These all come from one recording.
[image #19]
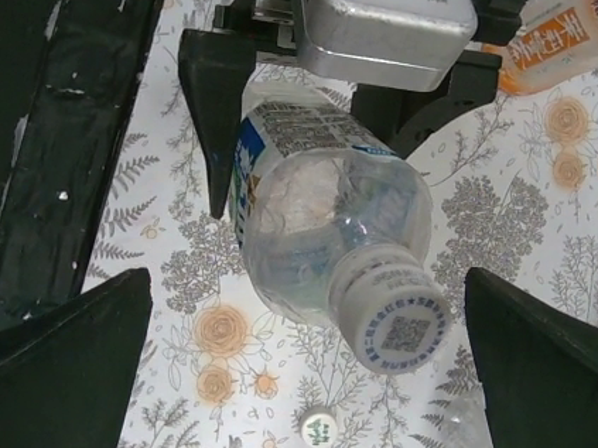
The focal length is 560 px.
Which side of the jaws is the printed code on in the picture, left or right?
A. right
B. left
A
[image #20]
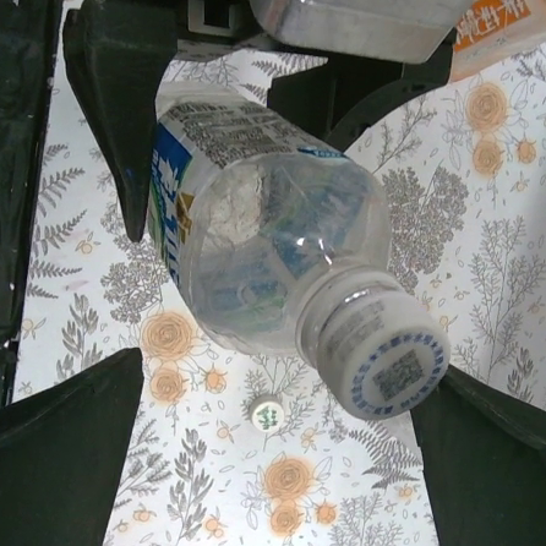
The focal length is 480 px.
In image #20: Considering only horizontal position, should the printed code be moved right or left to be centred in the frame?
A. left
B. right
A
